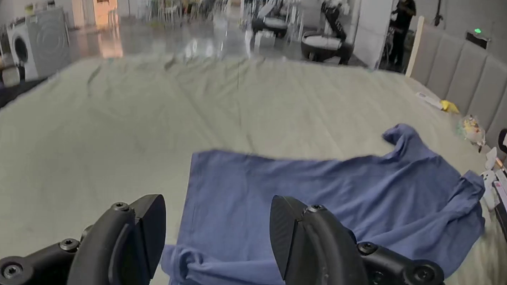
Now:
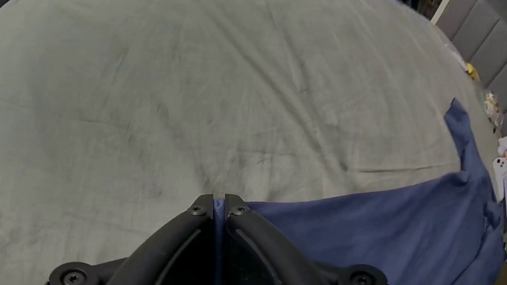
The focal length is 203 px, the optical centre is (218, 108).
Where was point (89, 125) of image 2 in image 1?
[119, 197]
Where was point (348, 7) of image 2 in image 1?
[315, 95]
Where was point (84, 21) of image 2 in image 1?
[110, 124]
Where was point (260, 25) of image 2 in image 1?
[235, 129]
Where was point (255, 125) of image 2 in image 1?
[224, 198]
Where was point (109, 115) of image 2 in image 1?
[133, 192]
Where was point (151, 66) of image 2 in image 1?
[159, 162]
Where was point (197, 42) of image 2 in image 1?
[189, 146]
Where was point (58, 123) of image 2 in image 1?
[97, 194]
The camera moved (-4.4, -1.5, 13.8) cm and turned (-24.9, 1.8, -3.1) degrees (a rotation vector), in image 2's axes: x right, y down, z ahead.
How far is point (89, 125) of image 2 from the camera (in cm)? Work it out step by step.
Match in image 1: (119, 197)
Lens distortion: too large to triangulate
Depth ~ 19.0 cm
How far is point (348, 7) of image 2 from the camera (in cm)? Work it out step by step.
Match in image 1: (315, 95)
Lens distortion: too large to triangulate
Depth ~ 45.2 cm
